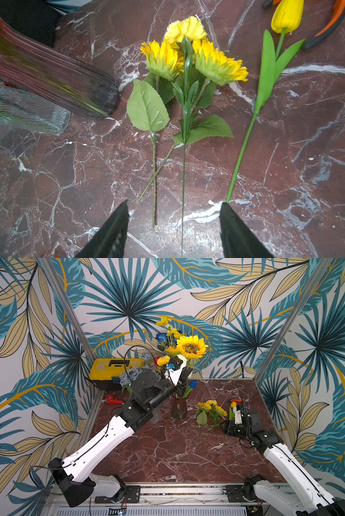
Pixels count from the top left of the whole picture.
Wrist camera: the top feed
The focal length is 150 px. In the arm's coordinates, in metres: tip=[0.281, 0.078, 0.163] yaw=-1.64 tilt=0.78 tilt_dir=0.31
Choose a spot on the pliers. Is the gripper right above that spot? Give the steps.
Pliers: pixel (327, 29)
Where the gripper would land: (205, 184)
Error right in the picture ≈ 0.177 m
Error up in the picture ≈ 0.198 m
Picture right, in the arm's axes = (cos(yaw), sin(yaw)) = (cos(-1.64), sin(-1.64)) = (-0.069, -0.998)
Picture up, in the arm's axes = (-sin(yaw), cos(yaw)) = (0.998, -0.069)
Move = error right × picture right + error up × picture up = 0.177 × (-0.069, -0.998) + 0.198 × (0.998, -0.069) = (0.185, -0.190) m
New position = tip + move = (0.281, 0.078) + (0.185, -0.190) = (0.466, -0.112) m
Length of the move = √(0.185² + (-0.190)²) = 0.265 m
Lined up (within 0.02 m)? 0.265 ≥ 0.02, so no
